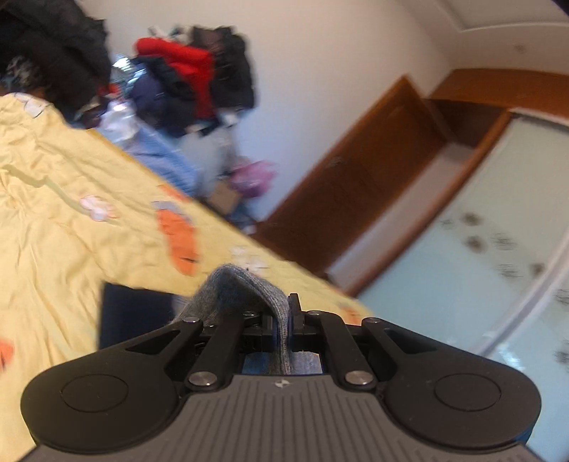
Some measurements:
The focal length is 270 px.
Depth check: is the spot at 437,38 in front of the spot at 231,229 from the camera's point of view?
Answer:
No
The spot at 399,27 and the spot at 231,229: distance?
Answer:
2.64 metres
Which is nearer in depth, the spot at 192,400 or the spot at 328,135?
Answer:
The spot at 192,400
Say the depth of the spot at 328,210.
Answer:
2.56 metres
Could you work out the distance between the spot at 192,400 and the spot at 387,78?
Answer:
2.71 metres
